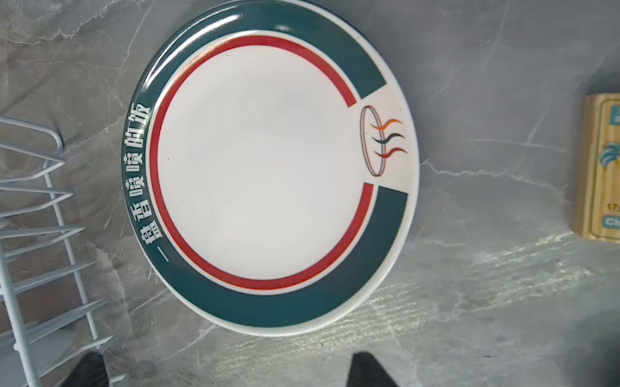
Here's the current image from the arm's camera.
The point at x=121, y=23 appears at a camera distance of 10.2 inches.
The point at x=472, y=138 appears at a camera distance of 8.6 inches.
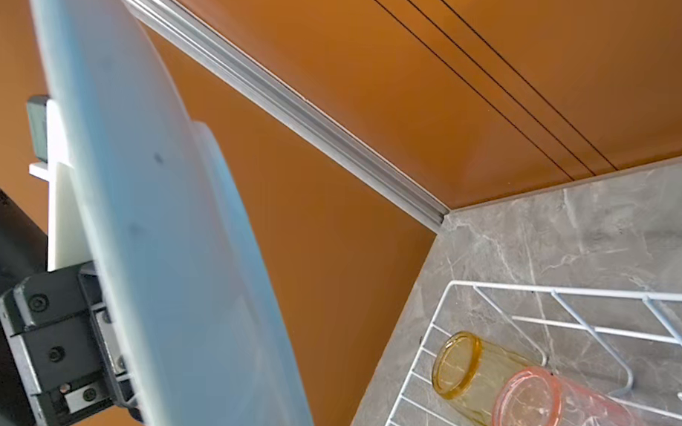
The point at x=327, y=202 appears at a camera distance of 35.6 inches.
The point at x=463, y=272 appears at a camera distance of 29.6 inches.
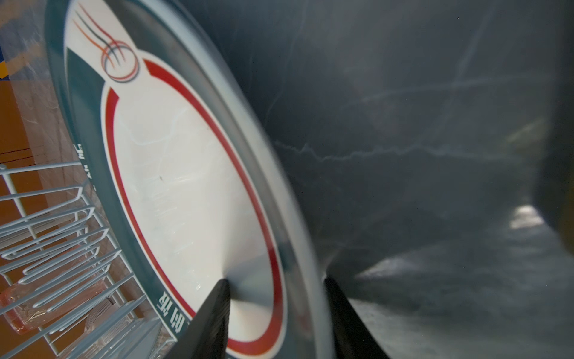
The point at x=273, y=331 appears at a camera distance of 3.6 inches.
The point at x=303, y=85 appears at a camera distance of 2.7 inches.
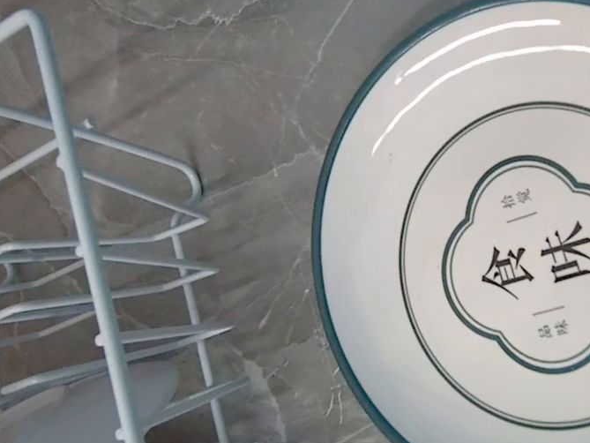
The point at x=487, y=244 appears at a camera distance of 8.9 inches.
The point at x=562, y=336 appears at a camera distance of 8.2 inches.
